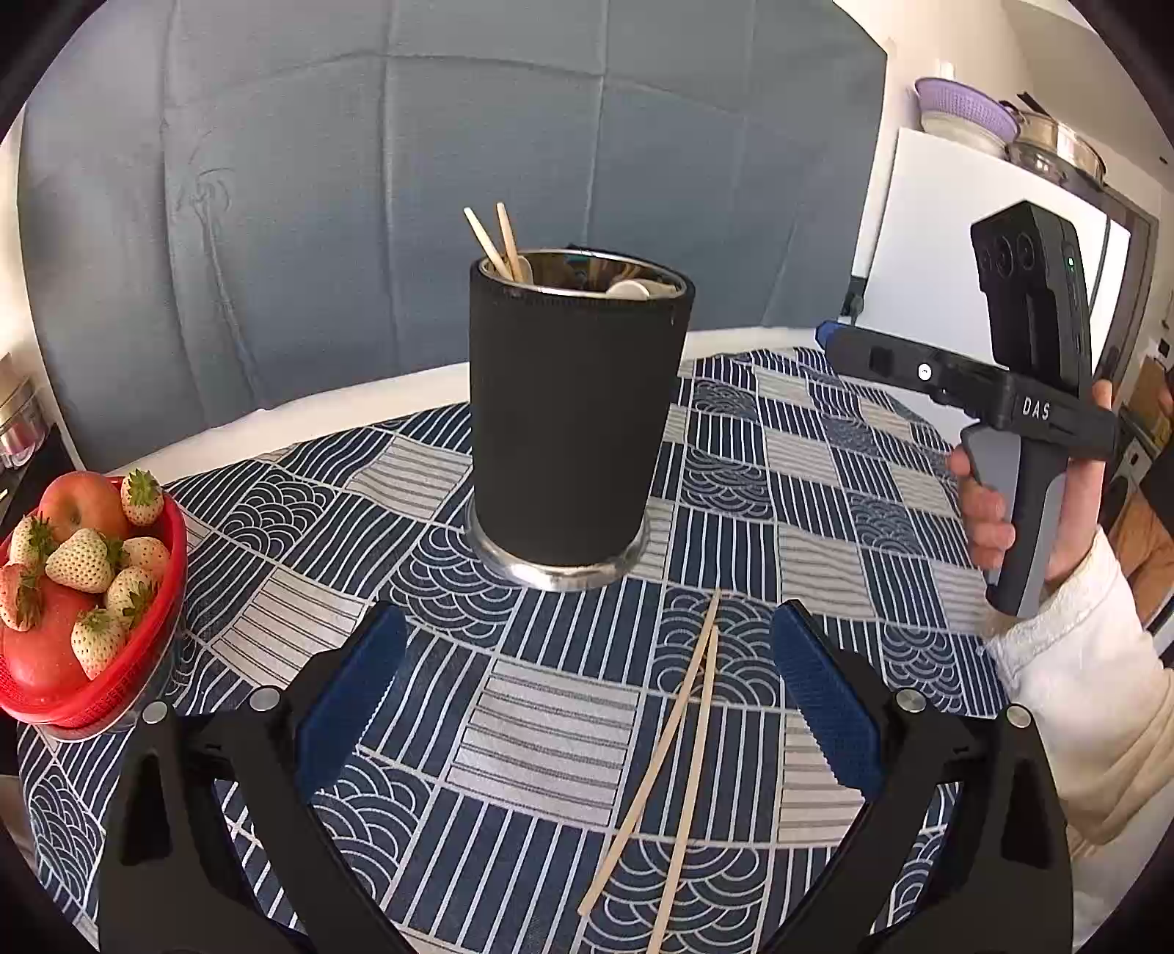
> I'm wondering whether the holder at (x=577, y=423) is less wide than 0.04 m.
no
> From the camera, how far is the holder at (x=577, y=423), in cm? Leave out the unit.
19.2
